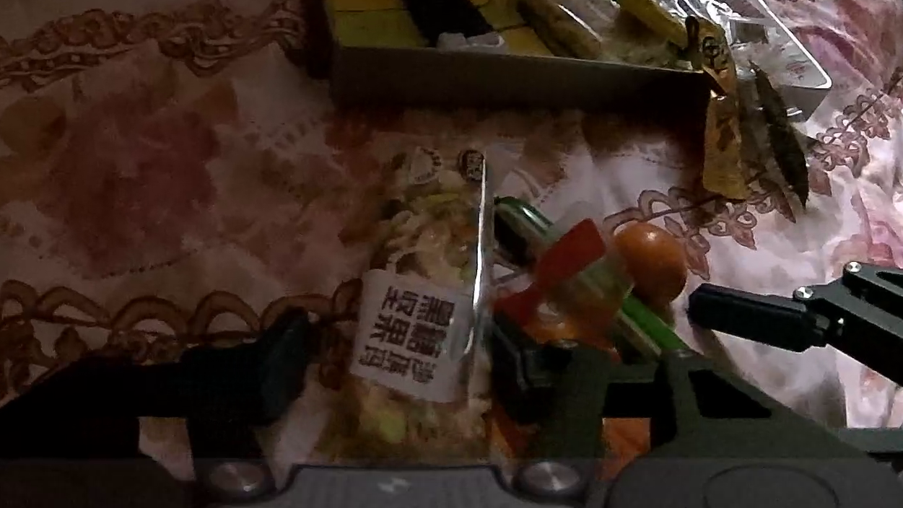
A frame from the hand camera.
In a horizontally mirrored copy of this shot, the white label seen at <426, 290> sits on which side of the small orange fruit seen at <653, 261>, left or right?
Right
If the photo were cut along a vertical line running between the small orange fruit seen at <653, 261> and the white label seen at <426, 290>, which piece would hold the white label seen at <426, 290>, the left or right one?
Left
